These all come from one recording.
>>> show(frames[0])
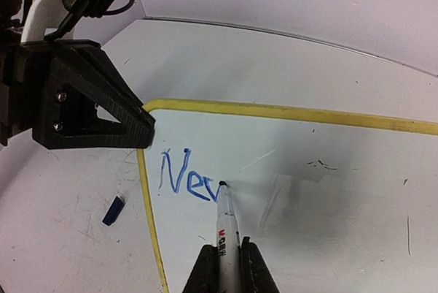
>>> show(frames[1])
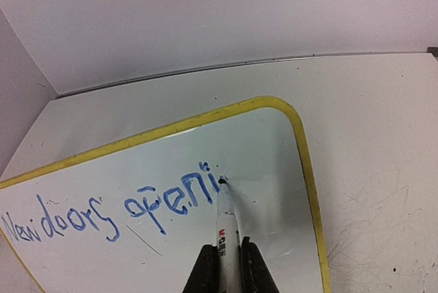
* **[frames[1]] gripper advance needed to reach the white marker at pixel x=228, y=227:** 0.4 inches
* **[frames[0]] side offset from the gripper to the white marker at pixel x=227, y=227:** left 0.1 inches
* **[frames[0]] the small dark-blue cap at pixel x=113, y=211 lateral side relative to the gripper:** left
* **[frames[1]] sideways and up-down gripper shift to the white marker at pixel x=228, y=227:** left 0.1 inches, then up 0.3 inches
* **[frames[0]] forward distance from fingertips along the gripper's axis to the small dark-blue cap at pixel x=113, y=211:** 6.4 inches
